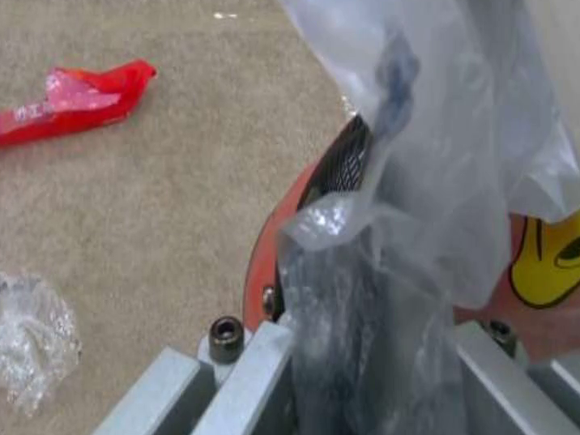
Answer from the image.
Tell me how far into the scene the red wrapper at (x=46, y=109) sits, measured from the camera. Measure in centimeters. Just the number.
45.9
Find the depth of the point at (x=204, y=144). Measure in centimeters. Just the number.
52.7
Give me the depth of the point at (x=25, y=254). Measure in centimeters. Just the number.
41.4
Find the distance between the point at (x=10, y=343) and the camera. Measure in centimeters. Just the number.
36.3
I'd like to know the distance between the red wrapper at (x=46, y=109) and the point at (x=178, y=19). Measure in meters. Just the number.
0.219
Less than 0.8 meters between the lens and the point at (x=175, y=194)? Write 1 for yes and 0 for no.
1
